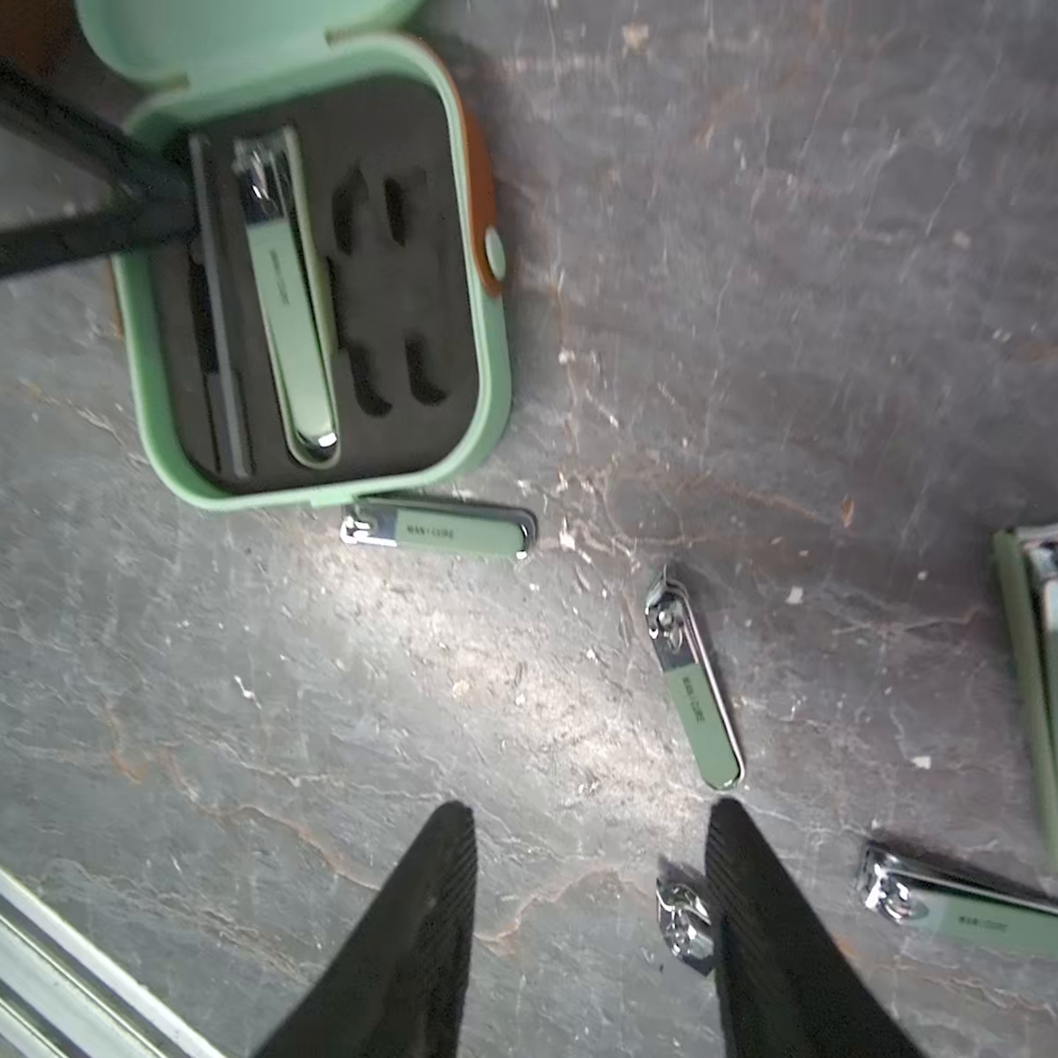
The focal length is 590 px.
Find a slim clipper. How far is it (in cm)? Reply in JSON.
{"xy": [439, 533], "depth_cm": 17.9}
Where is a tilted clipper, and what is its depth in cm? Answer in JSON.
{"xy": [693, 689], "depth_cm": 17.0}
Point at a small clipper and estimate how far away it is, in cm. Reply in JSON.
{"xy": [683, 919], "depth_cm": 17.4}
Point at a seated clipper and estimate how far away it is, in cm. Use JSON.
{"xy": [289, 302], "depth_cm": 17.6}
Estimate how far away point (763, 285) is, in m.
0.159
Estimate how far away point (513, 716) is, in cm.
18.0
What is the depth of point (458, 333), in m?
0.169
